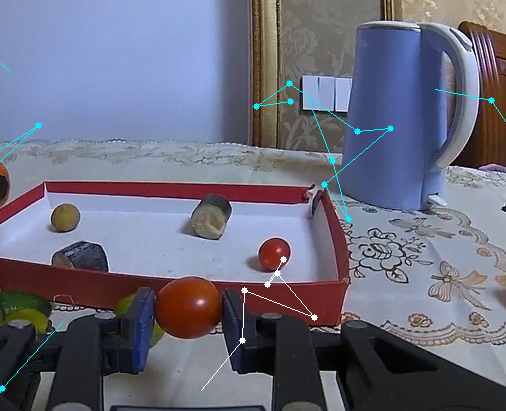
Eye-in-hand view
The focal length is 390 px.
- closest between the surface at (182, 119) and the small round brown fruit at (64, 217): the small round brown fruit at (64, 217)
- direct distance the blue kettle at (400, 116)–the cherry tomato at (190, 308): 408 mm
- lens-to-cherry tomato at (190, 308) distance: 130 mm
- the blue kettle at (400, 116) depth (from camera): 453 mm
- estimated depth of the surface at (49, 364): 80 mm
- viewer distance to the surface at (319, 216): 403 mm
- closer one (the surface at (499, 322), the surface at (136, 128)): the surface at (499, 322)
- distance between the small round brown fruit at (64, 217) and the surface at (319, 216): 260 mm
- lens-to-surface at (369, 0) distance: 934 mm
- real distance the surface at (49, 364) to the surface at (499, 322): 307 mm
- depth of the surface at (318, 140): 1052 mm
